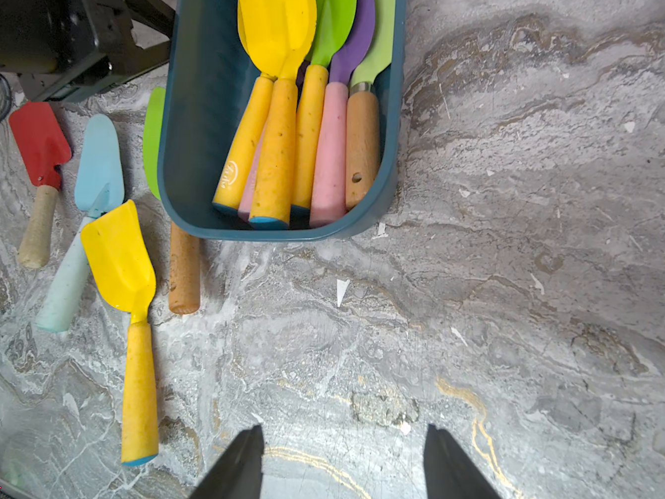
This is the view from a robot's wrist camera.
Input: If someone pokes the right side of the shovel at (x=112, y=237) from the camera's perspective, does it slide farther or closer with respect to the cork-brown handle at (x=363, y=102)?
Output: farther
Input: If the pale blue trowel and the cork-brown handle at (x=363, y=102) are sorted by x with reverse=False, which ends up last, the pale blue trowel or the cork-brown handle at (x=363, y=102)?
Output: the cork-brown handle
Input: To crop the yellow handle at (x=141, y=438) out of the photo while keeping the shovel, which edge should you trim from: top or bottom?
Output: bottom
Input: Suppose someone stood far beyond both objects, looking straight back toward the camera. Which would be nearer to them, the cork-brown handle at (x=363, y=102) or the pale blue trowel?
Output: the pale blue trowel
